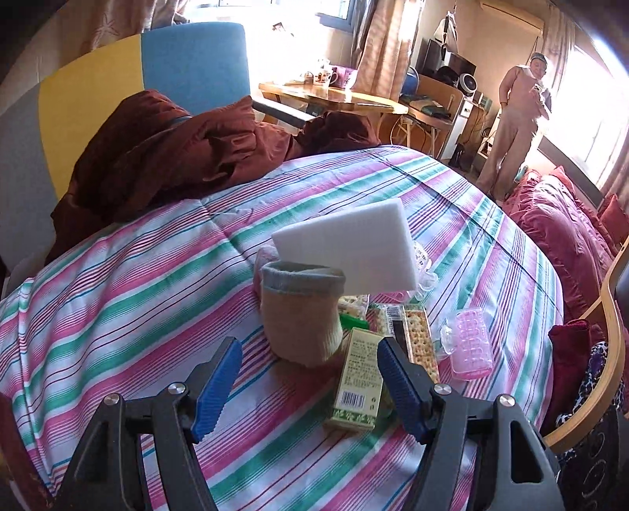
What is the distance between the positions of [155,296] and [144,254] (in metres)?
0.06

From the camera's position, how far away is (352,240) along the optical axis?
0.471ft

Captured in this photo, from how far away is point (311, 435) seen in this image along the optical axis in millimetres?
149

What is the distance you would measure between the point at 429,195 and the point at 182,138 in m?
0.40

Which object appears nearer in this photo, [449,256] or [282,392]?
[282,392]

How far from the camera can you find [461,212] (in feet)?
1.21

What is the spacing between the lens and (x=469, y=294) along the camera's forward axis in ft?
0.82

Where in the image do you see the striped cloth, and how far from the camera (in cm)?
(138, 298), 19.3 cm

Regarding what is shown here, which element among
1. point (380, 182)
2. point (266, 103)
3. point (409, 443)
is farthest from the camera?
point (266, 103)

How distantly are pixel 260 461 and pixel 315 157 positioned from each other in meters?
0.44

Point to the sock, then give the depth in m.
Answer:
(300, 315), 0.151 m

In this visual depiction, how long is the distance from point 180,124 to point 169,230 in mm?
126

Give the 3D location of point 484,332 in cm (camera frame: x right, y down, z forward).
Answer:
(16.4, 5.4, 17.8)

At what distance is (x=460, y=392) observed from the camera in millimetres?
172

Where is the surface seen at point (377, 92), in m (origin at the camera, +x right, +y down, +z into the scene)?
(0.424, -1.142, 1.150)

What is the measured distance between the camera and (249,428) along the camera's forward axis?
0.478 ft

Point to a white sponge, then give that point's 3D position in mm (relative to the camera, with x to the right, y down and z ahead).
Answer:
[350,247], at (25, -16, 146)

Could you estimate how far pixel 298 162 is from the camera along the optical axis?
1.255ft

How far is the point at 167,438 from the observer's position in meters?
0.05
